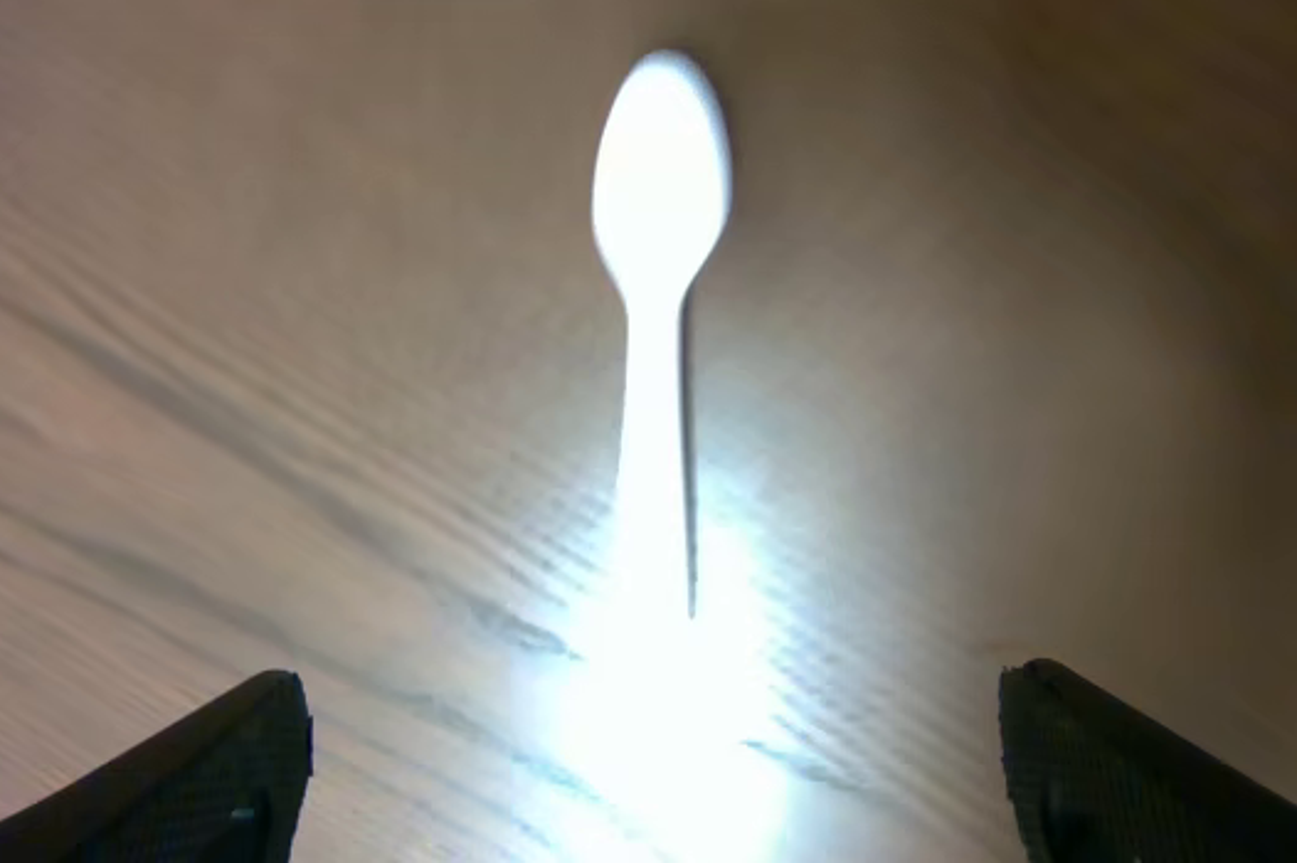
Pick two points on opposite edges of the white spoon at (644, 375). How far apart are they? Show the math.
Physical size ≈ 13.8 cm
Endpoints: (626, 570), (674, 52)
Apparent size = √((674 - 626)² + (570 - 52)²) = 520 px
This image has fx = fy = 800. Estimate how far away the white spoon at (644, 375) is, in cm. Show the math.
Depth = focal length × physical size / apparent size = 800 × 13.8 / 520 = 21.2 cm
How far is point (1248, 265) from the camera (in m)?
0.19
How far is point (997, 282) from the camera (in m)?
0.20
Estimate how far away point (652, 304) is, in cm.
21.0
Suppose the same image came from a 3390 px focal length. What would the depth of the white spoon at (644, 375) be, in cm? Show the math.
Depth = focal length × physical size / apparent size = 3390 × 13.8 / 520 = 90.0 cm
